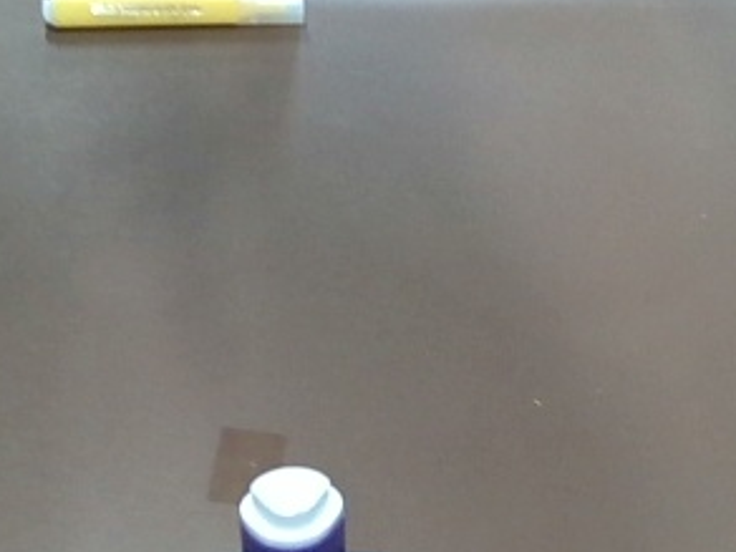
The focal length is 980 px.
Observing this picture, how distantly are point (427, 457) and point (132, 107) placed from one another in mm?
224

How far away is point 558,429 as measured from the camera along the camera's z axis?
0.378 metres

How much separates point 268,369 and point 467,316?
0.087 metres

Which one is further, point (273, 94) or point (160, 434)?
point (273, 94)

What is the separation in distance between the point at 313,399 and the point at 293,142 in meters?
0.143

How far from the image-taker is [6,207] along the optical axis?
0.415 m

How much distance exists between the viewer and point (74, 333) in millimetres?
379

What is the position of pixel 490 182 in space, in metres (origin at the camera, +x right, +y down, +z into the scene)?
(0.057, -0.044, 0.459)

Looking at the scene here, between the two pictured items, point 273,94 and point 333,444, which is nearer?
point 333,444

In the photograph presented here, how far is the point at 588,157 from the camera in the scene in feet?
1.568

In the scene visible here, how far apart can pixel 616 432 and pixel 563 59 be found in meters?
0.231

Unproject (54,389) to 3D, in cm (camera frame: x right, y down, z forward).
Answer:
(-11.7, 4.2, 36.2)

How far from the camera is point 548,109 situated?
499 millimetres

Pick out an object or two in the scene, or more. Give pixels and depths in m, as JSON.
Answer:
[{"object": "yellow pen", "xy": [175, 8], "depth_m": 0.501}]

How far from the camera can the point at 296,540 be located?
0.455 feet

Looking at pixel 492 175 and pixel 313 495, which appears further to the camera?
pixel 492 175

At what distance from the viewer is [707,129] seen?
50.3 cm

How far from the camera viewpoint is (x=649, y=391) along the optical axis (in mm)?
393
